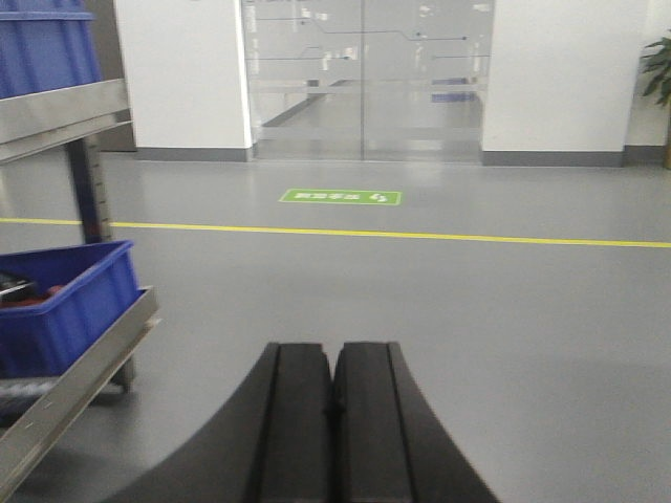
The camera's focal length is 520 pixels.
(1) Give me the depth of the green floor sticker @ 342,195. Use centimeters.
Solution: 317.0
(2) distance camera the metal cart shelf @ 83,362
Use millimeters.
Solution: 1083
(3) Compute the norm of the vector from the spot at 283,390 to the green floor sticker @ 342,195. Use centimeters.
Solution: 307.7
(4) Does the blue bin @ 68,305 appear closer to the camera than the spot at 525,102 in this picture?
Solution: Yes.
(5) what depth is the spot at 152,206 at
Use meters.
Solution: 3.094
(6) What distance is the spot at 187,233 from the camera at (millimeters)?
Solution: 2688
